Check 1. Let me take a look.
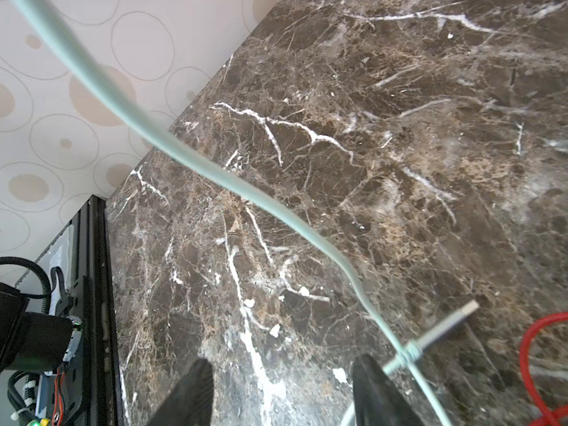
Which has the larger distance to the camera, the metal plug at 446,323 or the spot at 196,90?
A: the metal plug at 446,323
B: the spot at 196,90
B
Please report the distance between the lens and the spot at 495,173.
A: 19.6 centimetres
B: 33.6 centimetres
A
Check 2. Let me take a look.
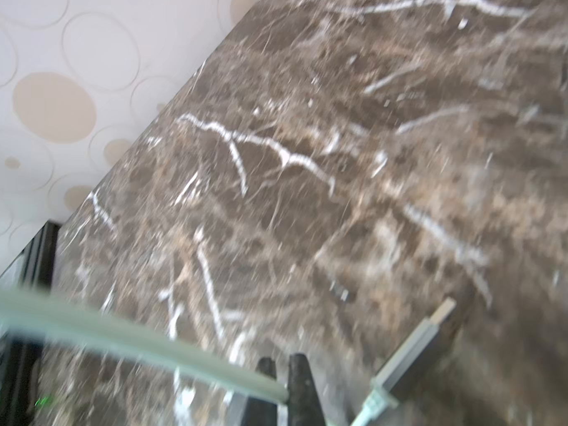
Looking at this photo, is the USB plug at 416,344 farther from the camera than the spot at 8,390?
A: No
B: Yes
A
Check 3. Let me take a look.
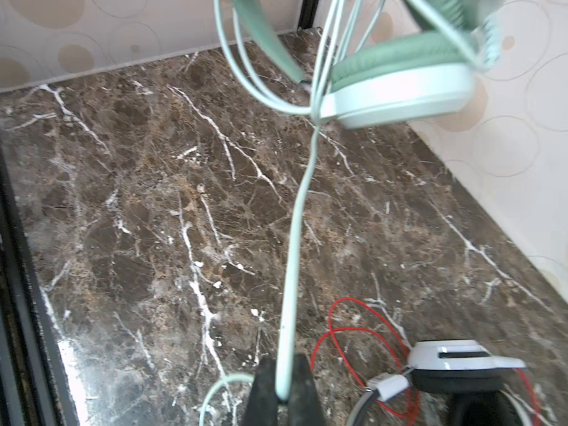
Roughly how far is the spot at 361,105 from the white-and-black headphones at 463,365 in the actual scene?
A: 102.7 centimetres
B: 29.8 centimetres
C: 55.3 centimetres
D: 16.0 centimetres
B
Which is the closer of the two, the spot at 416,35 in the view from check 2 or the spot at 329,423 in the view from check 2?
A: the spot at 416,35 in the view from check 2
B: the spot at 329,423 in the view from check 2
B
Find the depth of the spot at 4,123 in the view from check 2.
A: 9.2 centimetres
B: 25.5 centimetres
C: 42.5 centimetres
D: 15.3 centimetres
C
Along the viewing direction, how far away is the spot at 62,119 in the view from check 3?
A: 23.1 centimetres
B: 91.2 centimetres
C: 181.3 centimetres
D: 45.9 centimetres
D
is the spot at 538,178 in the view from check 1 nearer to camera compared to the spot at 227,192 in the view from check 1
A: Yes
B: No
A
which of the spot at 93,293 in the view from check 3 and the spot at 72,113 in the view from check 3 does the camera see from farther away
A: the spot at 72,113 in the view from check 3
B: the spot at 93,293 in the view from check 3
A
